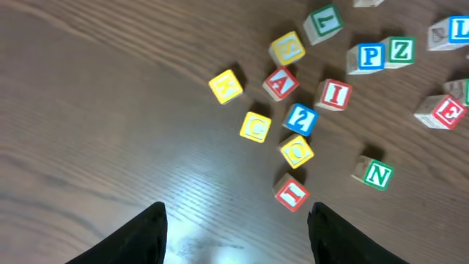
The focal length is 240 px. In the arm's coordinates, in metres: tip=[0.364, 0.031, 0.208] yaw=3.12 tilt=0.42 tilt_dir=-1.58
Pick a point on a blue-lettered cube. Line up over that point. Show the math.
Blue-lettered cube: at (302, 117)
Where the gripper would land: (236, 151)
Gap right in the picture ≈ 0.076 m
Gap up in the picture ≈ 0.045 m
Picture right, in the arm's axes = (cos(yaw), sin(yaw)) = (cos(3.12), sin(3.12)) = (-1.000, 0.022)
Picture up, in the arm's axes = (-sin(yaw), cos(yaw)) = (-0.022, -1.000)
Move = gap right · picture right + gap up · picture up = 0.076 · (-1.000, 0.022) + 0.045 · (-0.022, -1.000) = (-0.077, -0.043) m
Target = tip + move = (0.364, 0.031) + (-0.077, -0.043) = (0.287, -0.012) m
Distance to move = √((-0.077)² + (-0.043)²) = 0.088 m
Lined up to begin with (within 0.02 m)? 0.088 ≥ 0.02, so no
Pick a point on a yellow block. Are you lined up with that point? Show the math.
Yellow block: at (225, 86)
Where the gripper would land: (236, 151)
Gap right in the picture ≈ -0.013 m
Gap up in the picture ≈ 0.079 m
Picture right, in the arm's axes = (cos(yaw), sin(yaw)) = (cos(3.12), sin(3.12)) = (-1.000, 0.022)
Picture up, in the arm's axes = (-sin(yaw), cos(yaw)) = (-0.022, -1.000)
Move = gap right · picture right + gap up · picture up = -0.013 · (-1.000, 0.022) + 0.079 · (-0.022, -1.000) = (0.011, -0.079) m
Target = tip + move = (0.364, 0.031) + (0.011, -0.079) = (0.375, -0.048) m
Distance to move = √(0.011² + (-0.079)²) = 0.080 m
Lined up (within 0.02 m)? 0.080 ≥ 0.02, so no
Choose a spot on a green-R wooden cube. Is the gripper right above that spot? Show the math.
Green-R wooden cube: at (374, 172)
Where the gripper would land: (236, 151)
Gap right in the picture ≈ 0.162 m
Gap up in the picture ≈ -0.018 m
Picture right, in the arm's axes = (cos(yaw), sin(yaw)) = (cos(3.12), sin(3.12)) = (-1.000, 0.022)
Picture up, in the arm's axes = (-sin(yaw), cos(yaw)) = (-0.022, -1.000)
Move = gap right · picture right + gap up · picture up = 0.162 · (-1.000, 0.022) + (-0.018) · (-0.022, -1.000) = (-0.162, 0.022) m
Target = tip + move = (0.364, 0.031) + (-0.162, 0.022) = (0.202, 0.053) m
Distance to move = √((-0.162)² + 0.022²) = 0.163 m
Lined up (within 0.02 m)? 0.163 ≥ 0.02, so no
